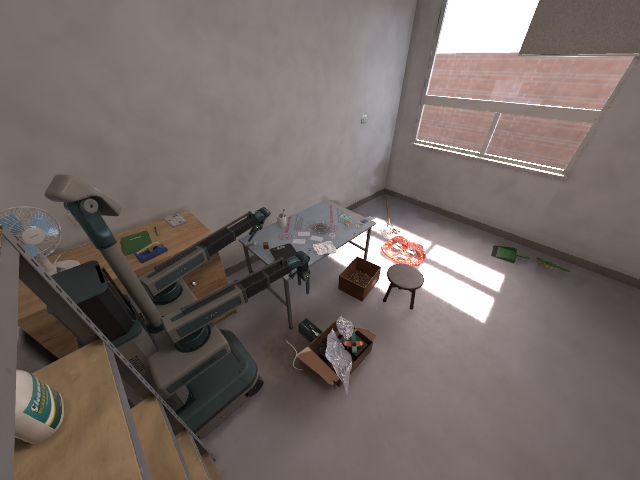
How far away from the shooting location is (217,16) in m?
1.502

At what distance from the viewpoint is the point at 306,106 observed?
2.236 metres

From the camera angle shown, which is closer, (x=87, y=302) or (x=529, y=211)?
(x=87, y=302)

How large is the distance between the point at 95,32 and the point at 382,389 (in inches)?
100.53

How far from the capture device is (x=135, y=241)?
4.975ft

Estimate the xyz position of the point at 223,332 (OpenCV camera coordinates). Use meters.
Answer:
(-0.655, 0.628, 1.647)

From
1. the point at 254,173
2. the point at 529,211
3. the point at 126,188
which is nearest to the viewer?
the point at 126,188

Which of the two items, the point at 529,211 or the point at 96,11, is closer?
the point at 96,11

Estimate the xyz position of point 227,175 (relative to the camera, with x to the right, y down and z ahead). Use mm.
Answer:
(-758, -529, 1988)

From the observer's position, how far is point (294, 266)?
50.22 inches

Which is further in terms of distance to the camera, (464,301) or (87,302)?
(464,301)

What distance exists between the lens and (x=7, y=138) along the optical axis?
1.148 metres

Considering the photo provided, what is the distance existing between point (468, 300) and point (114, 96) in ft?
9.687

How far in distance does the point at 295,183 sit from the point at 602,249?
3141 mm

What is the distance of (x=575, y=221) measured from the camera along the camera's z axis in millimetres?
2466

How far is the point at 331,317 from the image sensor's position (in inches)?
80.82

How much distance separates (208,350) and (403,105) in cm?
349.9

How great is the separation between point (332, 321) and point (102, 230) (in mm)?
1632

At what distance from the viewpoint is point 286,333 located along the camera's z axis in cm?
193.0

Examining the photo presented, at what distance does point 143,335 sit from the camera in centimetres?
97.8

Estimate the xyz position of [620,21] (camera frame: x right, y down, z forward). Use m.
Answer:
(2.247, -1.634, 1.815)

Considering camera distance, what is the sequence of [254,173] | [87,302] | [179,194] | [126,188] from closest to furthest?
[87,302] → [126,188] → [179,194] → [254,173]

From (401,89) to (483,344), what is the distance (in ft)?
9.960
